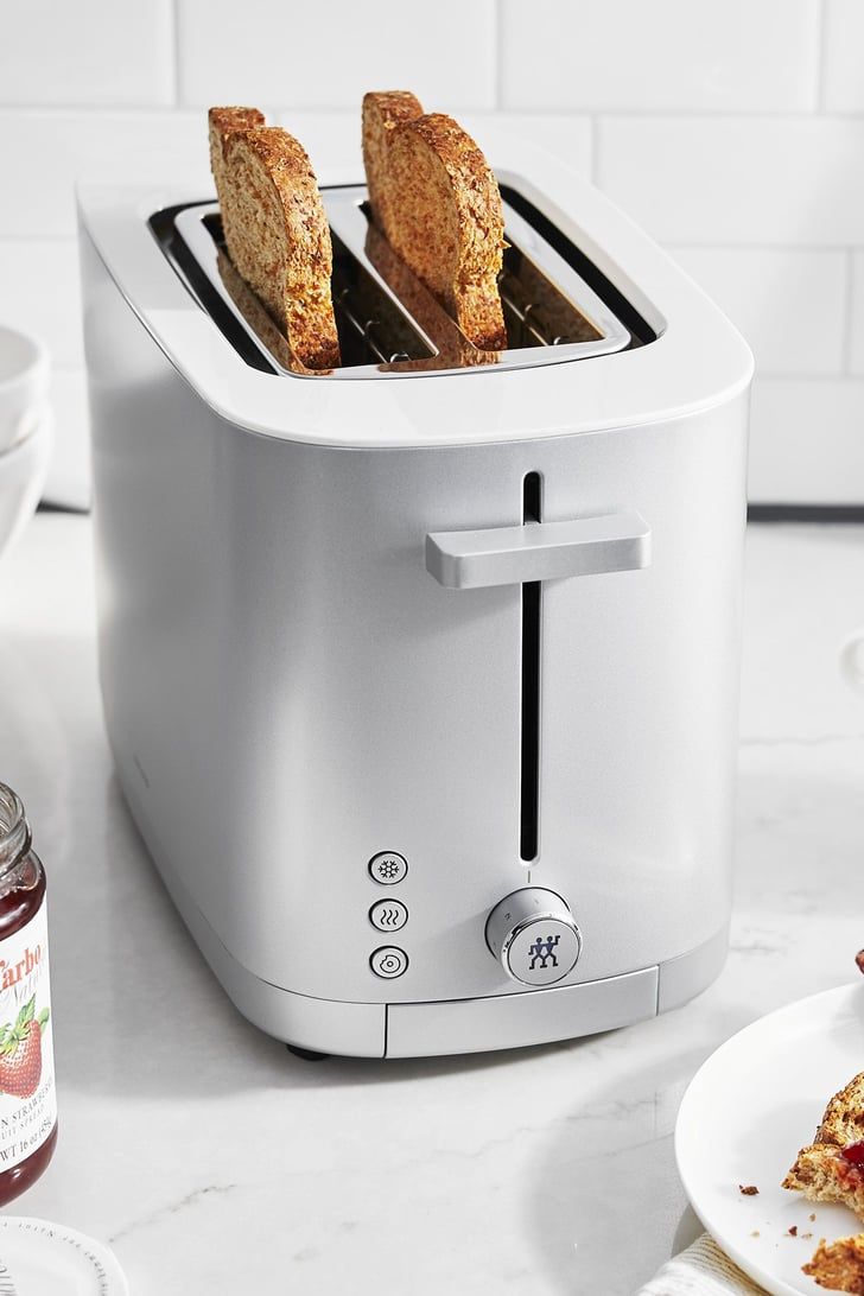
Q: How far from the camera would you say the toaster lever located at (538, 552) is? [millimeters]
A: ~752 mm
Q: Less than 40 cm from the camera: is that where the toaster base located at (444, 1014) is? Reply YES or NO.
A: NO
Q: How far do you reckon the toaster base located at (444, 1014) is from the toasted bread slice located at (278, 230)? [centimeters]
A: ~23.3 cm
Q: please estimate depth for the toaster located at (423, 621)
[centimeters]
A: ~76.9 cm
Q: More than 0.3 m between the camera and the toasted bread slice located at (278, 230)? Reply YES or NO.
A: YES
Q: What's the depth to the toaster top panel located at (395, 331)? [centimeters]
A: ~86.1 cm
